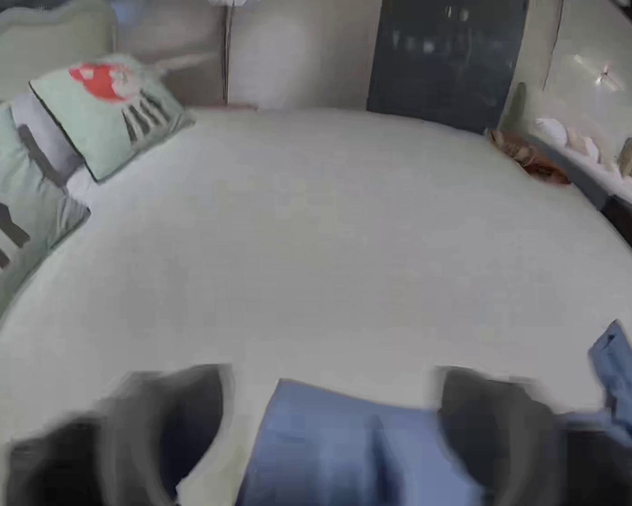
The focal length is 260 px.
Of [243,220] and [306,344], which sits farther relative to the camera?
[243,220]

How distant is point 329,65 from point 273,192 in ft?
7.218

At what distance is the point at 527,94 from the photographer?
1.628m

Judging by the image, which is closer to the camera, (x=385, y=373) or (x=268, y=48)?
(x=385, y=373)

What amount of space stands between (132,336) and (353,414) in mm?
223

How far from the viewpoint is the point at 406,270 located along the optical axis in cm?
29.6

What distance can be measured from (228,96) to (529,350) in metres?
2.765

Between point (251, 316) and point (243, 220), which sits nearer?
point (251, 316)

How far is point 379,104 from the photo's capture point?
218.7 centimetres

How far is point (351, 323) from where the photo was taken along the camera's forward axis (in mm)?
242

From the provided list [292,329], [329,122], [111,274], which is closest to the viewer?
[292,329]

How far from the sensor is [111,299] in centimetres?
24.3

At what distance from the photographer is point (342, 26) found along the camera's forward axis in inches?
65.76

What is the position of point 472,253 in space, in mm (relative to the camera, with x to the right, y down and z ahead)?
(223, 0, 325)

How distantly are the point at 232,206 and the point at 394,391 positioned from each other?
0.327 m

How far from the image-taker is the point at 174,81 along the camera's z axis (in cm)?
135.4

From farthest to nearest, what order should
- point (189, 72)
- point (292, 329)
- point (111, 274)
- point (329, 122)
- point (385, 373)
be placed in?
point (189, 72) → point (329, 122) → point (111, 274) → point (292, 329) → point (385, 373)

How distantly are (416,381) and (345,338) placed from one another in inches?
2.99

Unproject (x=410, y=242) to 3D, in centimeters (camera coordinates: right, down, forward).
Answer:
(12.7, -1.5, 33.5)

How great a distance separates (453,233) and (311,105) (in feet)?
7.574

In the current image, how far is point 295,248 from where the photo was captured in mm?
316

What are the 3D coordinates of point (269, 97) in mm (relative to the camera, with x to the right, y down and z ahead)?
(-459, -1472, 2158)

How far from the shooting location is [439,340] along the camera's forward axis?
0.227m
